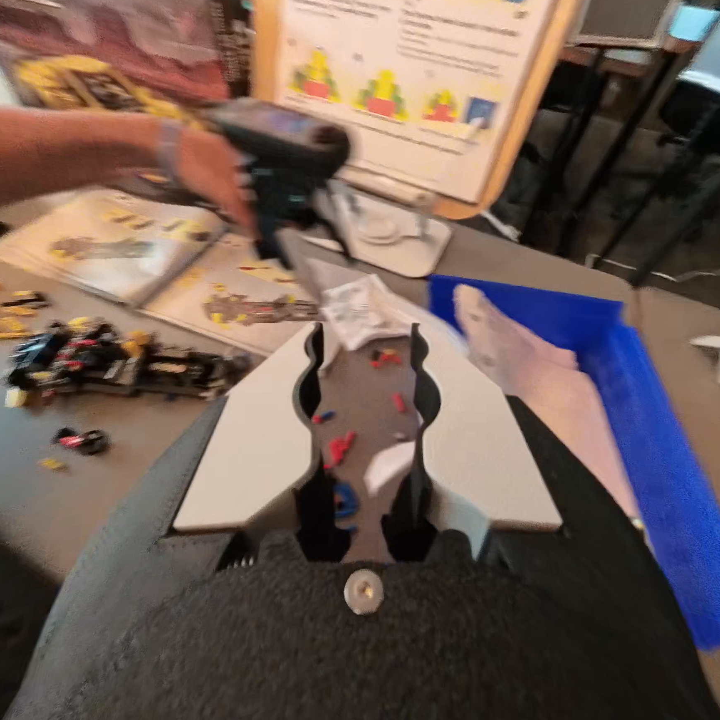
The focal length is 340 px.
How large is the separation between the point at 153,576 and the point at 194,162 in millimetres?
367

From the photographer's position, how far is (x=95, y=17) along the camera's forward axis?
15.77 inches

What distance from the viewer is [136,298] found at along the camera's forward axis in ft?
1.431

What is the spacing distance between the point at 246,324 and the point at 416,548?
1.056ft

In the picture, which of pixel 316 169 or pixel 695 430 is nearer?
pixel 316 169

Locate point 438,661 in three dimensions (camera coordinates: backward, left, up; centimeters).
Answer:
(-4.3, -1.0, -3.8)

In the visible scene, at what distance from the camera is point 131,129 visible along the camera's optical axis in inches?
12.41

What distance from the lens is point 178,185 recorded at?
542mm

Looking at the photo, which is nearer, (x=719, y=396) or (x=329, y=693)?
(x=329, y=693)

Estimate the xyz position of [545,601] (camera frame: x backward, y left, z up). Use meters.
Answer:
(-0.048, -0.027, -0.035)

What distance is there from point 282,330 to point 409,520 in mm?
270

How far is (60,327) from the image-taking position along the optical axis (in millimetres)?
387

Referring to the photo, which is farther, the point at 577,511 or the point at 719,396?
the point at 719,396

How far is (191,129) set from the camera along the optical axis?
0.317 meters

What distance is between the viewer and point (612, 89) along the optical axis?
2523 mm

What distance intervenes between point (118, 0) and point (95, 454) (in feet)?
1.611

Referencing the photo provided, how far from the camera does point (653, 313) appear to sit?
0.494 m

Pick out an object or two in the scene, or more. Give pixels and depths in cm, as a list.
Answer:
- upright instruction board (404, 69): 35.8 cm
- booklet (167, 255): 47.7 cm
- part-built model (114, 362): 37.8 cm
- bin (646, 436): 29.2 cm
- bag (357, 307): 45.2 cm
- box (102, 48): 42.4 cm
